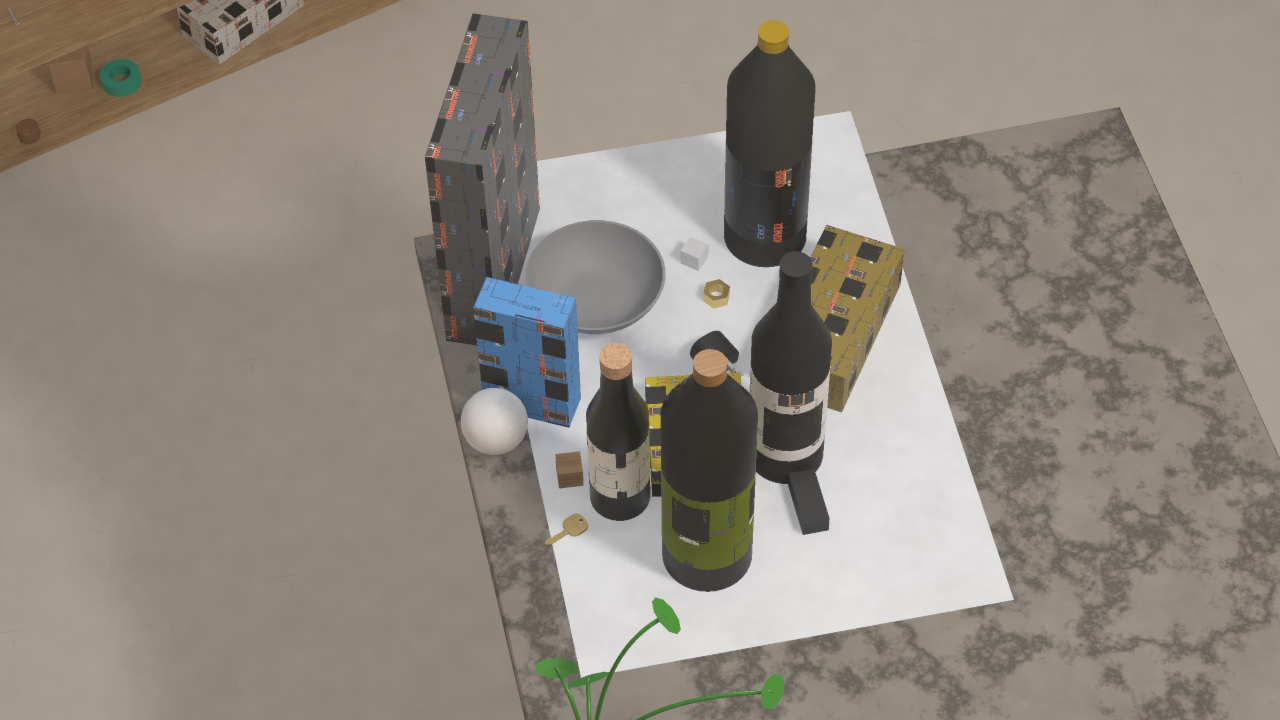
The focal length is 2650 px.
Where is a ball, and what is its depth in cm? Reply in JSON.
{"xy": [494, 421], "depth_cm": 260.4}
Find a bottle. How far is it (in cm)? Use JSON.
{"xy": [708, 477], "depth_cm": 239.7}
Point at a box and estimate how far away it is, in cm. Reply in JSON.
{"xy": [483, 169], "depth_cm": 250.9}
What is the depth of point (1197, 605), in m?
2.540
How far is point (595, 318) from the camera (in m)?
2.749
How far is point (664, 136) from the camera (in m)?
3.877
